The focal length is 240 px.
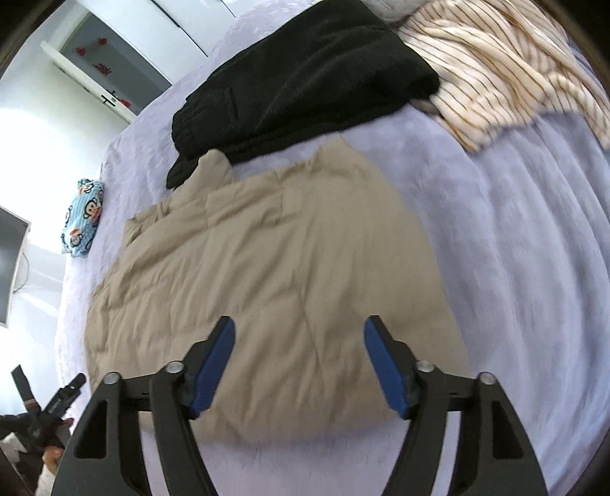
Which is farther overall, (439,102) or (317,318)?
(439,102)

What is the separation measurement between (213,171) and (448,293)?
27.1 centimetres

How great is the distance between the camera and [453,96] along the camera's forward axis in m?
0.200

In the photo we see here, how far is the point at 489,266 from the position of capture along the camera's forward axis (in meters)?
0.152

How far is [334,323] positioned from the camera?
15.3cm

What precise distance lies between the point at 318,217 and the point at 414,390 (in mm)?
150

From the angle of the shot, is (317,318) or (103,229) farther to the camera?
(103,229)

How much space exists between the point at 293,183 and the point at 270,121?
14.5 cm

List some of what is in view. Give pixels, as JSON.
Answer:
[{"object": "cream striped garment", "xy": [507, 68]}]

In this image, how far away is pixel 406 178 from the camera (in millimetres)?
214

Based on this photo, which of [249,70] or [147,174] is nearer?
[249,70]

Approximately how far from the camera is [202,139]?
0.319 m

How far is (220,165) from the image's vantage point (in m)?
0.254

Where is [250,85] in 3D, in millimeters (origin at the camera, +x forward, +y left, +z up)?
(296, 79, 283)

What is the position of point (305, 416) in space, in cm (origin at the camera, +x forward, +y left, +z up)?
(14.0, -0.4, -10.9)

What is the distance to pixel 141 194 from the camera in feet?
1.518

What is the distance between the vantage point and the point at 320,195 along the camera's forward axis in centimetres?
19.8

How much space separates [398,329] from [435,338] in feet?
0.089
